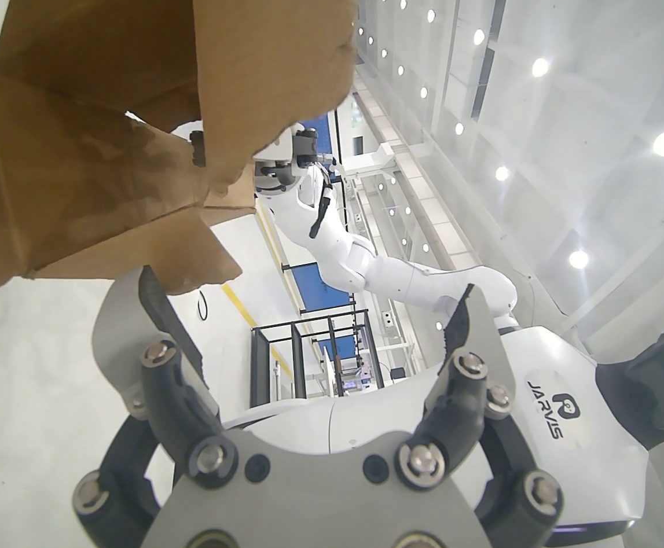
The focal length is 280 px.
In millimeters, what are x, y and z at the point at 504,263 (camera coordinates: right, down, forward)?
(3010, -182, 4871)

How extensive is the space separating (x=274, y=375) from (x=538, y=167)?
462.2 cm

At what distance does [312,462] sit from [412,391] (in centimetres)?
45.4

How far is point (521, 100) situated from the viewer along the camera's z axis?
155.54 inches

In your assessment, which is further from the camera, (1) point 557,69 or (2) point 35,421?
(1) point 557,69

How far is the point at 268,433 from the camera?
50.4 centimetres

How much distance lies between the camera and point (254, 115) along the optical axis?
0.222 feet

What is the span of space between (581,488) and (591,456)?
4.0 cm

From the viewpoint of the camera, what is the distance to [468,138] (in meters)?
5.090

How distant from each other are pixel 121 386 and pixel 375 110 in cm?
804.6

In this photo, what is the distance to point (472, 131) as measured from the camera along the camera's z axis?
496.2 centimetres

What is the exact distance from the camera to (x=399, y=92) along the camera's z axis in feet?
21.305

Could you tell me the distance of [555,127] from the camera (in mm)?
3631

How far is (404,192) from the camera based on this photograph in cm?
657.6

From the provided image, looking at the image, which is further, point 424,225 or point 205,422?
point 424,225

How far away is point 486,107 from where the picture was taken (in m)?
4.532

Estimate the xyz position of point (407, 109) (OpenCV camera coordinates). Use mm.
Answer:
(1752, -3791, 6342)

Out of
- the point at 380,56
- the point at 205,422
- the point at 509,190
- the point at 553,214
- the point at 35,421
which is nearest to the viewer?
the point at 205,422

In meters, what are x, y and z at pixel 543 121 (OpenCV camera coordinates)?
(2.931, -2.102, 3.744)

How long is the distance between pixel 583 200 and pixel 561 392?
456.4 cm

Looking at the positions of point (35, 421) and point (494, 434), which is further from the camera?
point (35, 421)

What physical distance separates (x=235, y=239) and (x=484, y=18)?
16.531 ft

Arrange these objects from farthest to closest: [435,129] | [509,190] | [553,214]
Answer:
[435,129]
[509,190]
[553,214]
